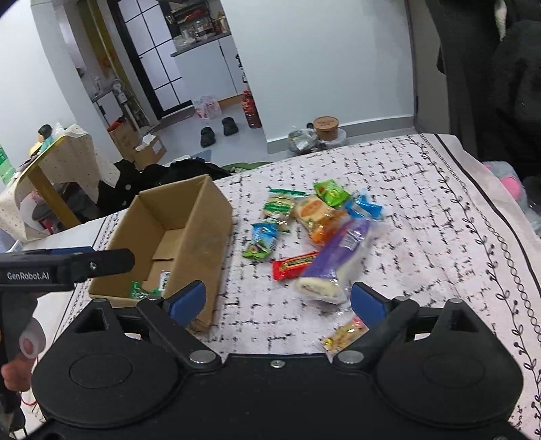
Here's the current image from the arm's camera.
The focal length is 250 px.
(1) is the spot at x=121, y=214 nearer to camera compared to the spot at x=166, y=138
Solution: Yes
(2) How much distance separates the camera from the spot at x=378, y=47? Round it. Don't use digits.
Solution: One hundred two centimetres
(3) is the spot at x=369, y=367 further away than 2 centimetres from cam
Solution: Yes
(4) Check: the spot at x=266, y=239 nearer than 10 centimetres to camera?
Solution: No
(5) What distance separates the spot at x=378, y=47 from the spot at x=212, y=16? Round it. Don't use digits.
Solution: Two hundred eight centimetres
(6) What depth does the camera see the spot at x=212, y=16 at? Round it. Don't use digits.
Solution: Two hundred one centimetres
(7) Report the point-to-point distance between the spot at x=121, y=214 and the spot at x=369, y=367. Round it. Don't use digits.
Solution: Sixty-six centimetres
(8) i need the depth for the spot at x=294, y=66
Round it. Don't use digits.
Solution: One hundred thirteen centimetres
